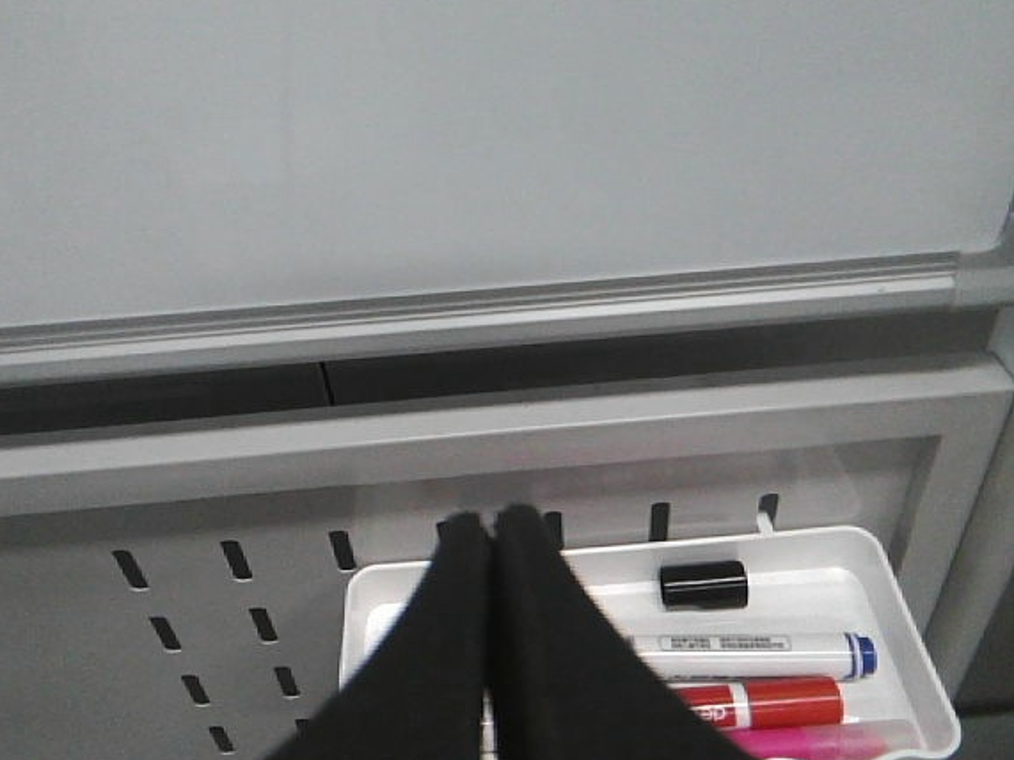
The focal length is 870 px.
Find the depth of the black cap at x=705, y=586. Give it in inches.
About 14.3 inches
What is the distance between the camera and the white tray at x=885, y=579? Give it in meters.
About 0.362 meters
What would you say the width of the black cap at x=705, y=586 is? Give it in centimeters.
About 2.0 centimeters
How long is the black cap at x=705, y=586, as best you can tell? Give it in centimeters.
About 3.7 centimeters
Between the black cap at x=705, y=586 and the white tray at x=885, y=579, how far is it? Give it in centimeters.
About 7.4 centimeters
